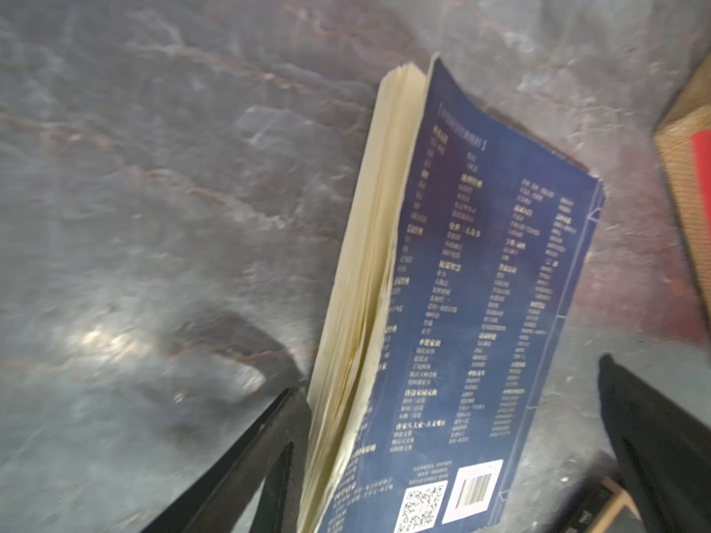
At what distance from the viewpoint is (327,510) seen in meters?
0.10

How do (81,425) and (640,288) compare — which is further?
(640,288)

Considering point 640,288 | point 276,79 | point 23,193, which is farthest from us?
point 640,288

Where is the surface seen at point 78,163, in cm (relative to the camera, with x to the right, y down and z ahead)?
(-6.7, -2.3, 7.0)

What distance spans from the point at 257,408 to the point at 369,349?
0.05 m

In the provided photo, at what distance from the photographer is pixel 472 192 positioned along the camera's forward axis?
110 millimetres

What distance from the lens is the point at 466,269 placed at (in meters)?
0.12

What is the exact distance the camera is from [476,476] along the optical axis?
147 millimetres

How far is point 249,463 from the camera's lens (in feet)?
0.23

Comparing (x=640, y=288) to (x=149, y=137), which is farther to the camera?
(x=640, y=288)

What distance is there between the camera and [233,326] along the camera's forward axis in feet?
0.32

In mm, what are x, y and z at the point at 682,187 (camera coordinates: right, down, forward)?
(193, -44, 178)

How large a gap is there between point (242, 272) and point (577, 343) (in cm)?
17.8

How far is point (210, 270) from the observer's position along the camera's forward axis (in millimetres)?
91

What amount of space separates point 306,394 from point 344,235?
6.0 cm

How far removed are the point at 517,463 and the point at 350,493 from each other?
10.5cm

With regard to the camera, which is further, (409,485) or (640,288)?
(640,288)

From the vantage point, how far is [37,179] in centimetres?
6.7

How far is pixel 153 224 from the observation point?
8.1cm

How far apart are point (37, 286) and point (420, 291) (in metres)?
0.11

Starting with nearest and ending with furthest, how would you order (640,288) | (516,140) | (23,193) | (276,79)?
1. (23,193)
2. (276,79)
3. (516,140)
4. (640,288)

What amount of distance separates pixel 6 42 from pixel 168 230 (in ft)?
0.15

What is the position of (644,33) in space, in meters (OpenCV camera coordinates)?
(0.147, -0.112, 0.152)
